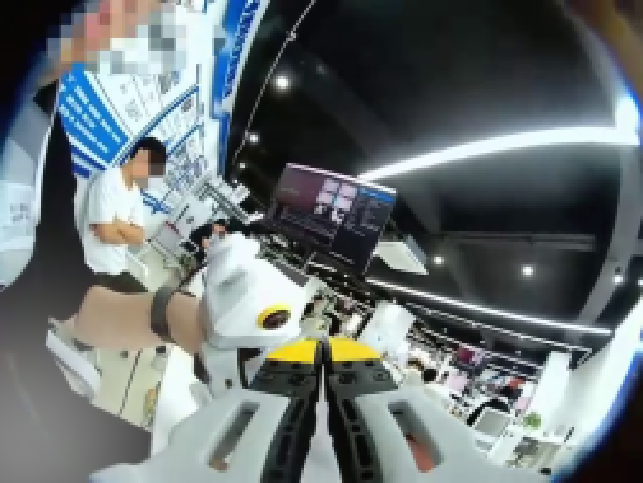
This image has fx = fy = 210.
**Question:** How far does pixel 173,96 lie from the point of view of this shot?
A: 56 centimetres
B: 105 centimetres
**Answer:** B

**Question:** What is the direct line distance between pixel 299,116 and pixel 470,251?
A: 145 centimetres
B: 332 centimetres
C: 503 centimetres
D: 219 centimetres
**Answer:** B

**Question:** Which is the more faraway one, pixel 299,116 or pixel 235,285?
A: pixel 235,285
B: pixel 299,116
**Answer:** B

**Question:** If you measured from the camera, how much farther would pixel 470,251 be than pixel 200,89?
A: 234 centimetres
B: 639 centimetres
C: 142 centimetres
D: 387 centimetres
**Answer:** C

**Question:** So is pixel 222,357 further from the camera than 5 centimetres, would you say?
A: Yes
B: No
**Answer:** A

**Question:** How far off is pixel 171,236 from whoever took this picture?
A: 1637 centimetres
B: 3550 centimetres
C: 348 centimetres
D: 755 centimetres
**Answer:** C

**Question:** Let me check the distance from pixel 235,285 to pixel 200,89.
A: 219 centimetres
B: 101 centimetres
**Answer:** A

